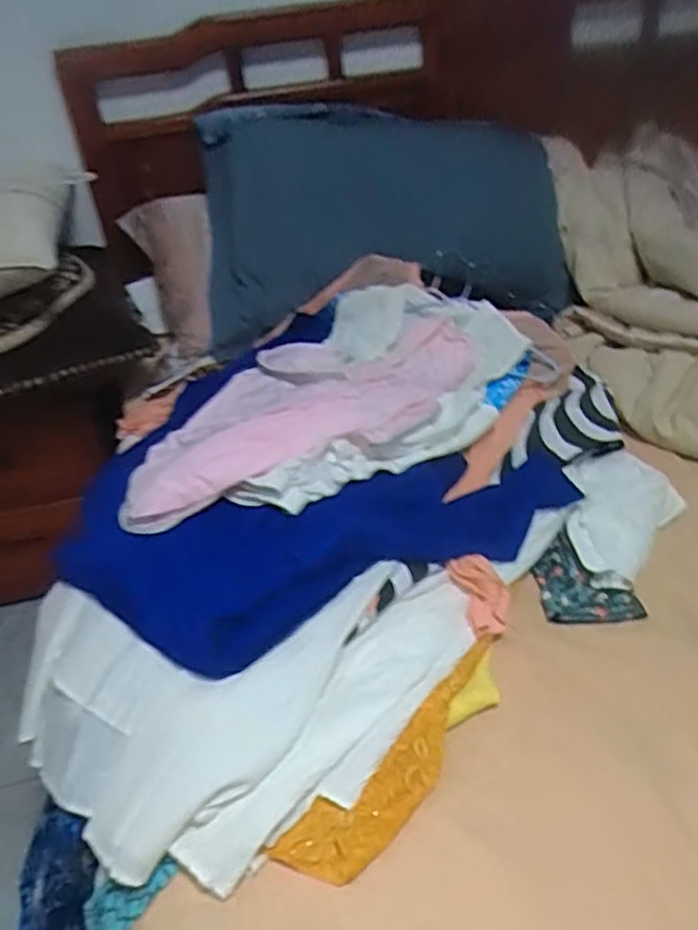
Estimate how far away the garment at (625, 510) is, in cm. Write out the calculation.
Edges: (622, 449), (621, 586)
Physical size ≈ 19.3 cm
Size in pixels = sqrt((622 - 621)^2 + (586 - 449)^2) = 137 px
Focal length ≈ 720 px
Depth = focal length * physical size / size in pixels = 720 * 19.3 / 137 = 101.4 cm
